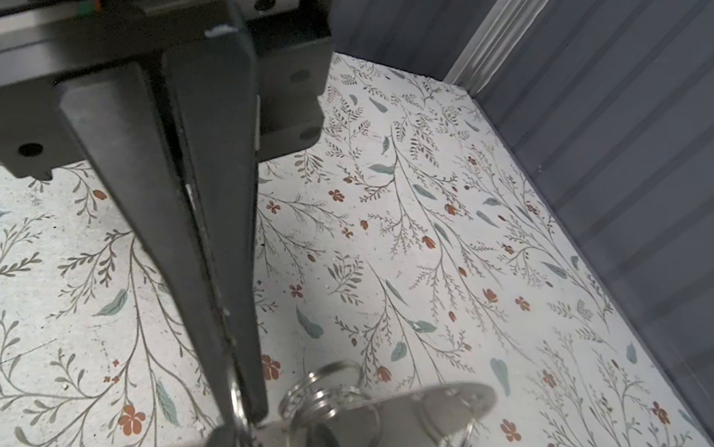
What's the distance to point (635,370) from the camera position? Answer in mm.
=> About 530mm from the camera.
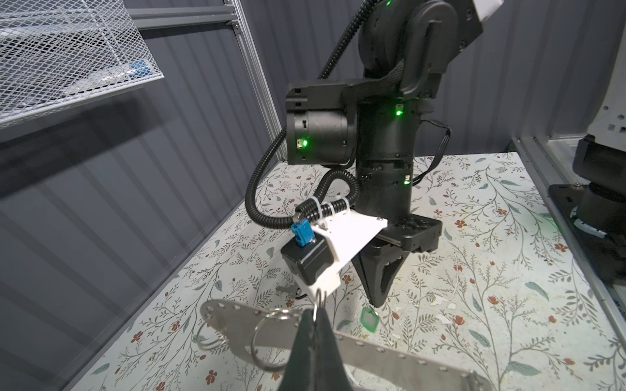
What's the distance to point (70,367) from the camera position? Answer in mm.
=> About 389mm from the camera.
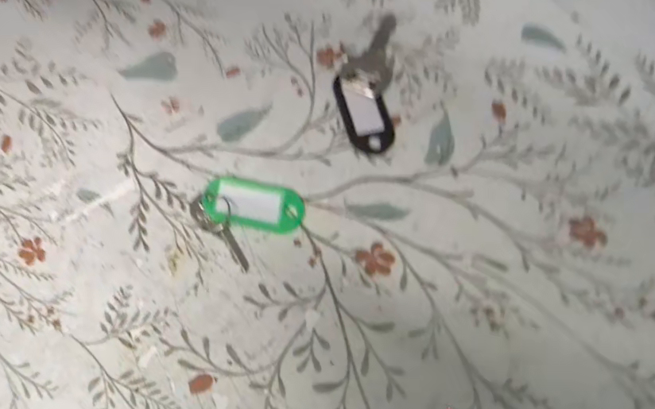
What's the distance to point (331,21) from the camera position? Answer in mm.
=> About 308mm from the camera.
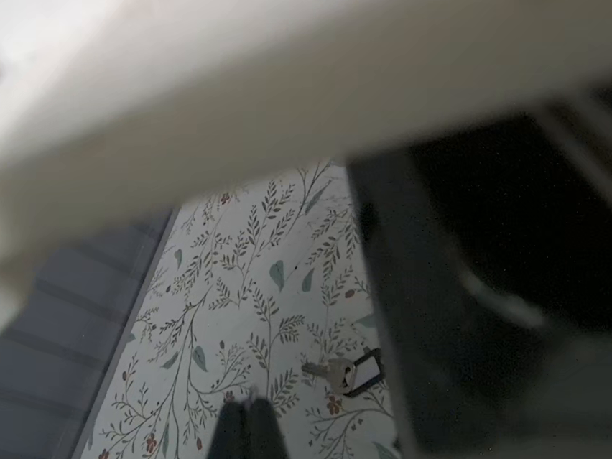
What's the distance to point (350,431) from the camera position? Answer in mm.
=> About 403mm from the camera.
